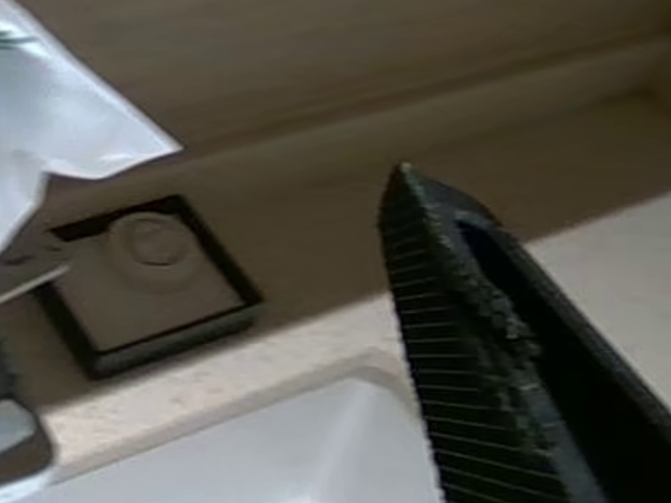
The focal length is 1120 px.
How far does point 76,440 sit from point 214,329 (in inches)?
3.69

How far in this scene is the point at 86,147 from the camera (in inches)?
6.45

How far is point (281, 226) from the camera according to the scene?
2.100 ft

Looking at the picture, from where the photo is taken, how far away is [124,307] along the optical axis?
53.7 centimetres

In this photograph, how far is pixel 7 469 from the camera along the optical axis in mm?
348

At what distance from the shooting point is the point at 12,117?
0.513ft

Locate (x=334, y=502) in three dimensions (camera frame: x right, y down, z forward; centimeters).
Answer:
(-0.3, 13.7, 62.6)

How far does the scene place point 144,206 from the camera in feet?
1.92

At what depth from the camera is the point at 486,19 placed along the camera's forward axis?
2.258ft

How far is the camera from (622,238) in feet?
2.37

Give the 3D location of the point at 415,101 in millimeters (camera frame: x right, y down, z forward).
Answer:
(43, -88, 697)

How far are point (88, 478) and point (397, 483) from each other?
16.9 centimetres

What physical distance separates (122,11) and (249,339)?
181 mm

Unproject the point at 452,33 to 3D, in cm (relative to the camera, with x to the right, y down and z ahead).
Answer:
(6.2, -12.3, 67.5)

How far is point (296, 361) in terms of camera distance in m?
0.58
